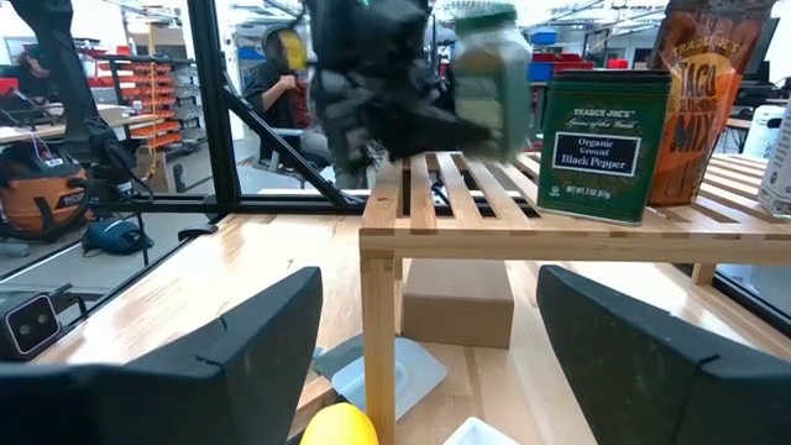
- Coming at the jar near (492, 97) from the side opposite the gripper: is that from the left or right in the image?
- Right
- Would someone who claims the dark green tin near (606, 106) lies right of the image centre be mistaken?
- No
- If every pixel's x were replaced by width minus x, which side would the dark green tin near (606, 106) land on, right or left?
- Left
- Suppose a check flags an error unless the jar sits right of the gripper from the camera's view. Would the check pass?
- Yes
